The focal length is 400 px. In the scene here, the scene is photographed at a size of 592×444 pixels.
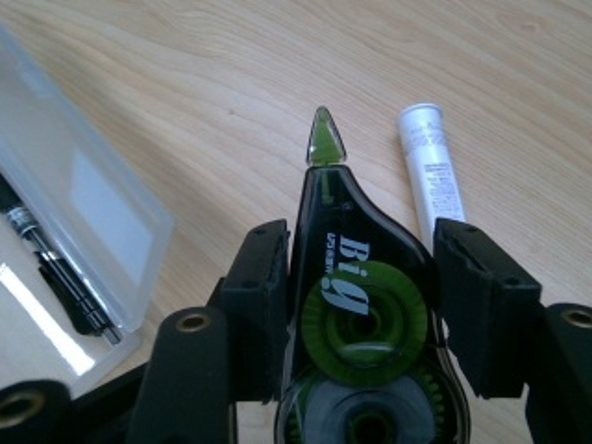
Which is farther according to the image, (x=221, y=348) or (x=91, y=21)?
(x=91, y=21)

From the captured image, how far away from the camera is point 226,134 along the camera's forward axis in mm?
242

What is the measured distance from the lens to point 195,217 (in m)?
0.221

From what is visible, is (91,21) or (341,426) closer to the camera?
(341,426)

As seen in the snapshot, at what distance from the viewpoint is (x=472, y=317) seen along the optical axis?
0.075 metres

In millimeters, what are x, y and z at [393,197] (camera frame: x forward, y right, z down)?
(221, 54, -14)

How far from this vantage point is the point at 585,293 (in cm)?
19.5

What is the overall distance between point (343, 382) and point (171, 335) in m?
0.039

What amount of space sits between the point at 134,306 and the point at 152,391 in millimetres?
163

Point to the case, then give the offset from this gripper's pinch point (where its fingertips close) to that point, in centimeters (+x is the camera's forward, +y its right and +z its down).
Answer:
[74, 185], offset (12.1, -14.0, -2.7)

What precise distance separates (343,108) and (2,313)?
21.0 centimetres

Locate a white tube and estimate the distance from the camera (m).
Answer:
[430, 161], 0.202 m

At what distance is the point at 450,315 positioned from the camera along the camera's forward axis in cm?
8.5

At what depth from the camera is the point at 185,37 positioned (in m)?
0.273

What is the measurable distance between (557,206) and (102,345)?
0.248m

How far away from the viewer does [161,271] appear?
21.0 cm

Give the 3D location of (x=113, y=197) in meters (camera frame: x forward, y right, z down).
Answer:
(0.229, -0.099, -0.014)

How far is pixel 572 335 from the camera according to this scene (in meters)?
0.059

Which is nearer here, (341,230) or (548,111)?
(341,230)
